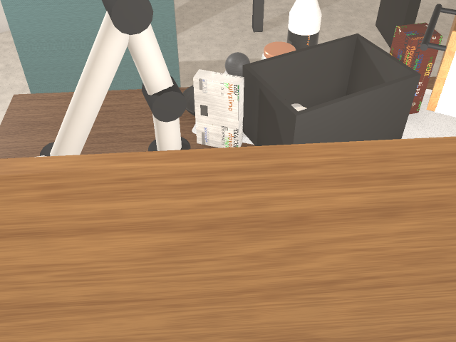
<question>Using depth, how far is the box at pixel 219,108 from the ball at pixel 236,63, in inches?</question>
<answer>11</answer>
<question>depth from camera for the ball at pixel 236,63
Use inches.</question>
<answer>49</answer>
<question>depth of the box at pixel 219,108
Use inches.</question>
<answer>40</answer>
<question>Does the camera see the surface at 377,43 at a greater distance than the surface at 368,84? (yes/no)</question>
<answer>Yes.</answer>
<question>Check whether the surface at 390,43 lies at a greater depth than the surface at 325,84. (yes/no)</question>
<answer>Yes.</answer>
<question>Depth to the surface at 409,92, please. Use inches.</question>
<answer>39</answer>
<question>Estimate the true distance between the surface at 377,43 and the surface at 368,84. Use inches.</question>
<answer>90</answer>
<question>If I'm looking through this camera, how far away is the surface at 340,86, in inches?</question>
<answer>47</answer>
